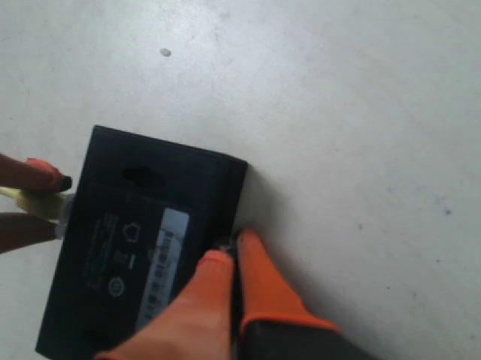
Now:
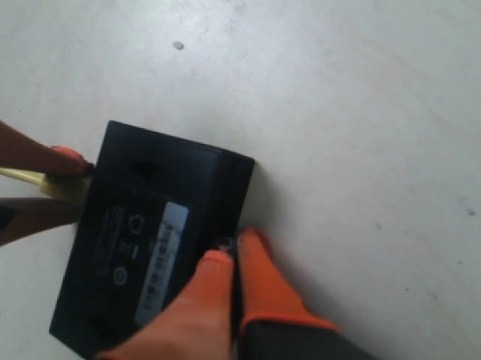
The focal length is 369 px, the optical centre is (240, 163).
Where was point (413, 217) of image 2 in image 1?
[395, 218]
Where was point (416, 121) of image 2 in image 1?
[396, 124]
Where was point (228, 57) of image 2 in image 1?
[214, 63]
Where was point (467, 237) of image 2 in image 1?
[446, 237]
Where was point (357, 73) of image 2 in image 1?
[339, 77]
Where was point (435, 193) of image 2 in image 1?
[415, 194]
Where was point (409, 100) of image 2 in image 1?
[390, 104]
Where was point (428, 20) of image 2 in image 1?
[407, 25]
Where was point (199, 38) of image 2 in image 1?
[186, 45]
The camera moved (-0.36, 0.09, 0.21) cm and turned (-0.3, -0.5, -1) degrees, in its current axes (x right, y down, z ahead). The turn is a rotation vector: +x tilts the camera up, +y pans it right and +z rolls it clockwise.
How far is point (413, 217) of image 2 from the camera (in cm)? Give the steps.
Match in image 1: (395, 218)
Lens distortion: small
Without the rotation = (395, 218) rotated by (0.3, 0.5, 1) degrees = (398, 219)
Shift in x = 398 - 413 = -15 px
Pixels from centre = 398 - 240 = 158 px
Depth = (focal length · move right - pixels from centre · move ahead) / shift = (369 · (-0.36) - 158 · 0.21) / (-15) = (-132.84 - 33.18) / (-15) = -166.02 / (-15) = 11.1 cm
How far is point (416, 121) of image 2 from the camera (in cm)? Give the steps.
Match in image 1: (396, 124)
Lens distortion: small
Without the rotation = (396, 124) rotated by (0.3, 0.5, 1) degrees = (401, 125)
Shift in x = 401 - 416 = -15 px
Pixels from centre = 401 - 240 = 161 px
Depth = (focal length · move right - pixels from centre · move ahead) / shift = (369 · (-0.36) - 161 · 0.21) / (-15) = (-132.84 - 33.81) / (-15) = -166.65 / (-15) = 11.1 cm
